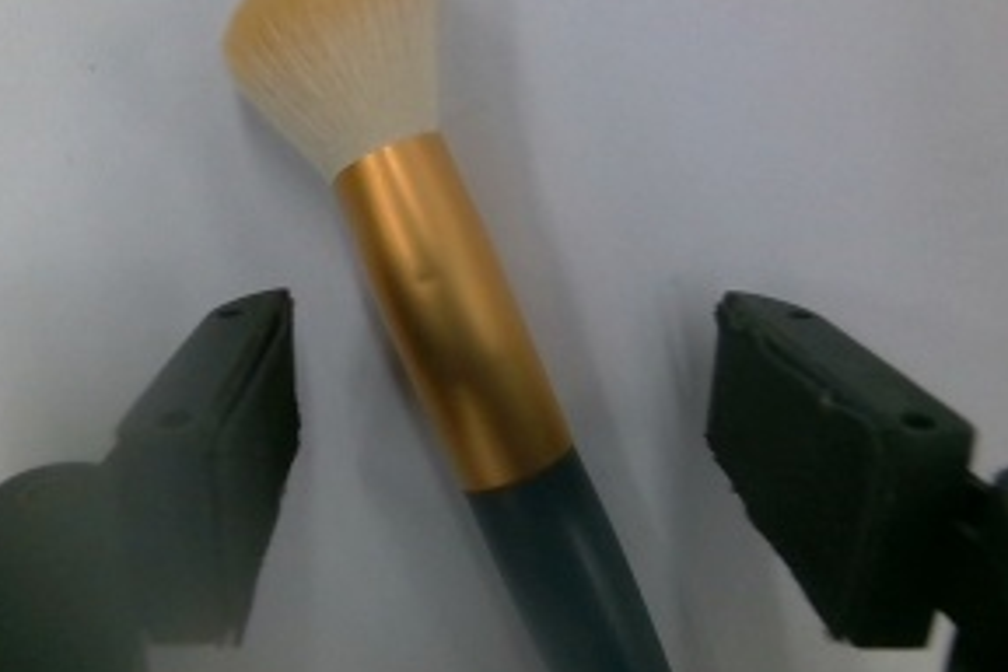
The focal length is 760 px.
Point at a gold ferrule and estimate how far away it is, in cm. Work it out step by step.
Pixel: (456, 323)
Edge pixels: (380, 147), (520, 476)
Size in the image = √((520 - 380)² + (476 - 147)²) = 358 px
Real size ≈ 4.5 cm
Depth = focal length × real size / size in the image = 760 × 4.5 / 358 = 9.6 cm
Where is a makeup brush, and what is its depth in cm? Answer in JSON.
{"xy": [330, 33], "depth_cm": 9.3}
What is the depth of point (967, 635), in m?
0.06
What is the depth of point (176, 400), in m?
0.07
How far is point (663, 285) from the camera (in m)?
0.11
